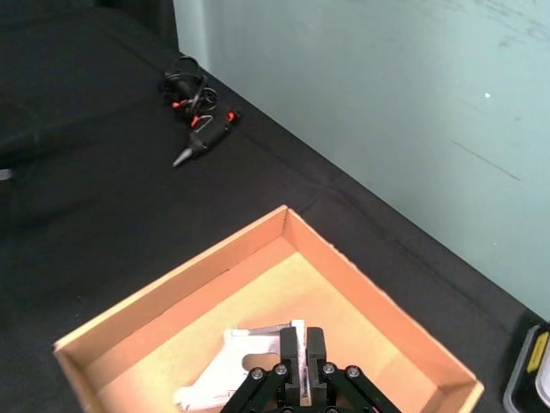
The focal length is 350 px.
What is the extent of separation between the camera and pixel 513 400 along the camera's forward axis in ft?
0.837

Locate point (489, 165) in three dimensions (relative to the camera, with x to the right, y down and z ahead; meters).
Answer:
(0.345, -0.065, 0.552)

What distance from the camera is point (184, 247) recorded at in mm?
320

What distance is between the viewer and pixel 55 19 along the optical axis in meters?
0.572

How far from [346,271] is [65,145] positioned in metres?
0.332

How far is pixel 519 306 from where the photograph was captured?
322mm

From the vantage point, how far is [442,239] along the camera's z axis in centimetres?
68.9

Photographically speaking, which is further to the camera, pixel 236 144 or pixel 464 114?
pixel 464 114

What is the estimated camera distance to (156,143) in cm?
40.6

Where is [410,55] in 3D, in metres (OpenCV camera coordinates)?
(0.222, -0.249, 0.565)

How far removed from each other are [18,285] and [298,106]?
0.674 metres

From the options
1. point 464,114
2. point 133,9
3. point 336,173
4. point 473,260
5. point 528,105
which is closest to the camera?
point 336,173

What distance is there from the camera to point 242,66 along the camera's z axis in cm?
90.8

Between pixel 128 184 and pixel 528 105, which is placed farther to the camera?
pixel 528 105

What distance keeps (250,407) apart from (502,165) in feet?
1.876

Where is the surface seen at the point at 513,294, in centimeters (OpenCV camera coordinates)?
(43.8, 16.2, 62.9)

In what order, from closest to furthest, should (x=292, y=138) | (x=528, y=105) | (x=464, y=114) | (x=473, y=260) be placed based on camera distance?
(x=292, y=138) < (x=528, y=105) < (x=464, y=114) < (x=473, y=260)

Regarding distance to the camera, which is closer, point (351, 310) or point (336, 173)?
point (351, 310)

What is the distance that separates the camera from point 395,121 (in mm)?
642

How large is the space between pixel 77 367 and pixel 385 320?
0.228 metres

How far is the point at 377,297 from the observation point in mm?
273

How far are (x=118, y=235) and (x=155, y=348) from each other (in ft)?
0.375

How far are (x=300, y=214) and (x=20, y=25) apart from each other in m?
0.551
